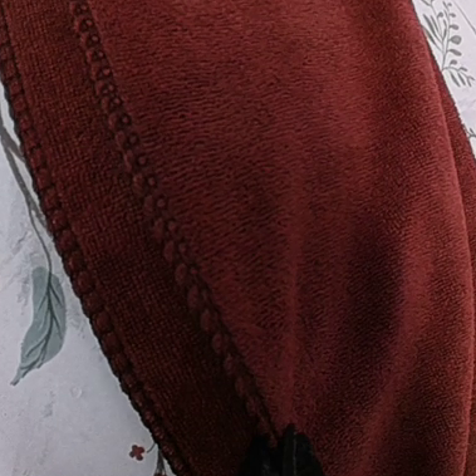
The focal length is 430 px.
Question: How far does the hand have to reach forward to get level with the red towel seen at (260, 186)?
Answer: 4.0 centimeters

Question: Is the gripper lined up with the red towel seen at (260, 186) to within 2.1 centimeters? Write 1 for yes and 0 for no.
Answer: 0

